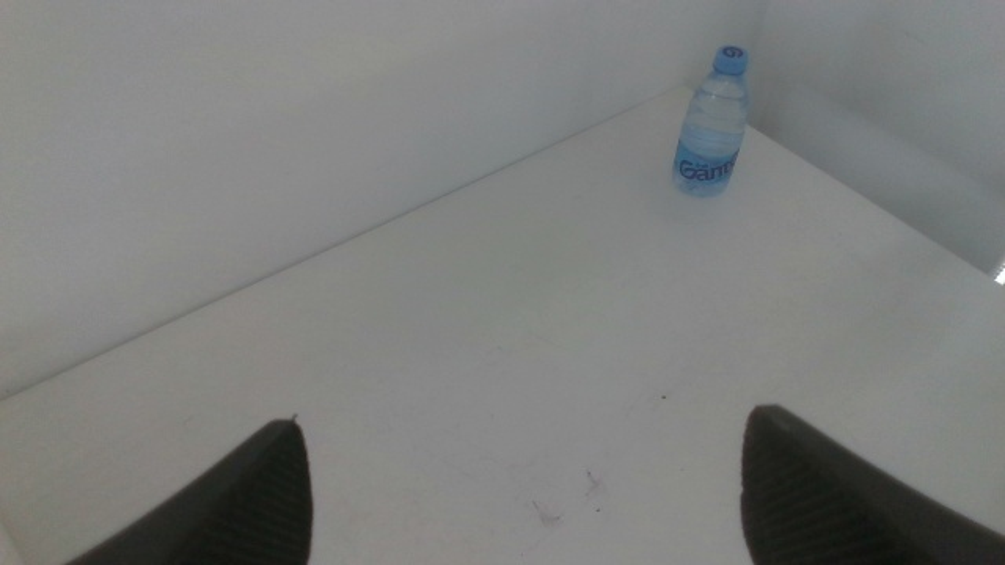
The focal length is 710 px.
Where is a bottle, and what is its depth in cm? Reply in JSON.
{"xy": [713, 126], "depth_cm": 72.8}
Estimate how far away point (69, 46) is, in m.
0.484
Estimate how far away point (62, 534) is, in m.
0.555
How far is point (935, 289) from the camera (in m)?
0.692
